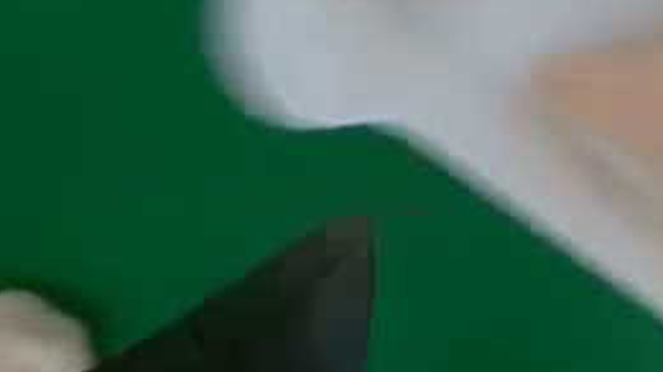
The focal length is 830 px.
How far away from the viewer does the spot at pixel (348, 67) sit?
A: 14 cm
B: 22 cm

B

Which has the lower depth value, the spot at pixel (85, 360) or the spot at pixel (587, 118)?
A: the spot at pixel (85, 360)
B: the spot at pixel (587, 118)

B

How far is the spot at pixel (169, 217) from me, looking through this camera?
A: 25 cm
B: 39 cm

A

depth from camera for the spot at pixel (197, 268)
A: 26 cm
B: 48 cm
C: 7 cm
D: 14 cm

A

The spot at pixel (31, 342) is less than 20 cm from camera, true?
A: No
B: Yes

A

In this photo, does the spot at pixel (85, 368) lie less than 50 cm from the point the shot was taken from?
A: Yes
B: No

A

